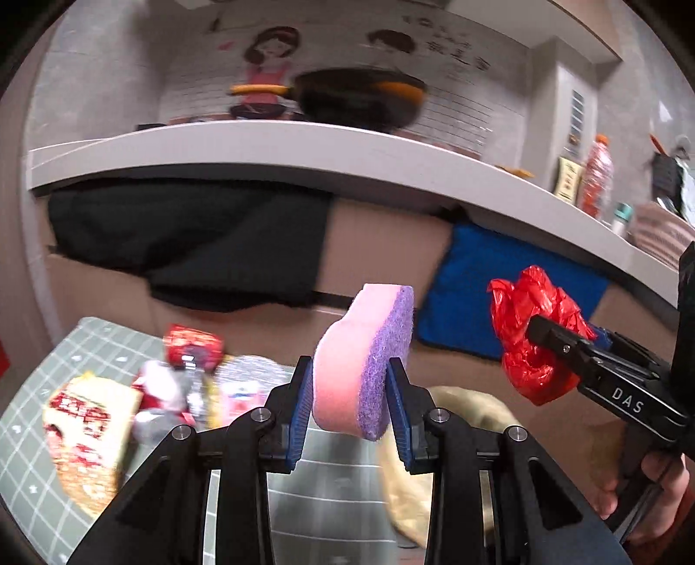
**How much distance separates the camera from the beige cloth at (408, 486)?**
23.3 cm.

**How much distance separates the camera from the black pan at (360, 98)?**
40.6 cm.

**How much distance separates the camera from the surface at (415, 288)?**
35.1 cm.

